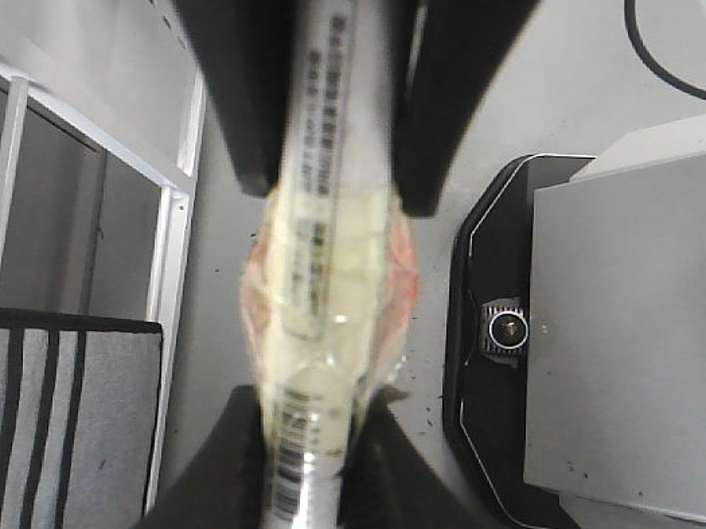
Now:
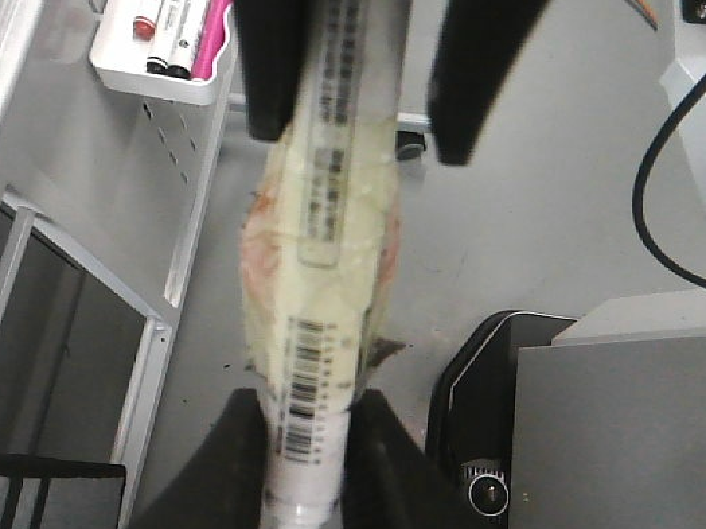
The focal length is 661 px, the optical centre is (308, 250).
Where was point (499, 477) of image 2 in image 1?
[518, 313]
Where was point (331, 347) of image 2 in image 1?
moved
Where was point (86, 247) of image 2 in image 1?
[87, 115]
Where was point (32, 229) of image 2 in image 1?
[29, 99]
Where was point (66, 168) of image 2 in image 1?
[53, 35]
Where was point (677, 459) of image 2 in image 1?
[683, 276]
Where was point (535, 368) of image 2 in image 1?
[551, 207]
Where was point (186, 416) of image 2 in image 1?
[219, 284]
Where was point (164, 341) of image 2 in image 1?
[183, 209]
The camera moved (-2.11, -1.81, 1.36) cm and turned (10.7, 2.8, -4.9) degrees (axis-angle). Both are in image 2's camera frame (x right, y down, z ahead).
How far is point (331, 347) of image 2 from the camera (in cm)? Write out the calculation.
In image 1: it moved, so can't triangulate
Estimated depth ≈ 9.9 cm
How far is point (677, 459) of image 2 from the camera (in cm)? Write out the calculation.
In image 1: (683, 276)
Lens distortion: small
With the camera's turn undone = (683, 276) rotated by (-10.7, -2.8, 4.9) degrees = (643, 431)
Shift in x = 643 - 677 = -34 px
Pixels from centre = 643 - 308 = 335 px
Depth = (focal length · move right - pixels from centre · move ahead) / shift = (661 · (-2.11) - 335 · 1.36) / (-34) = (-1394.71 - 455.6) / (-34) = -1850.31 / (-34) = 54.4 cm
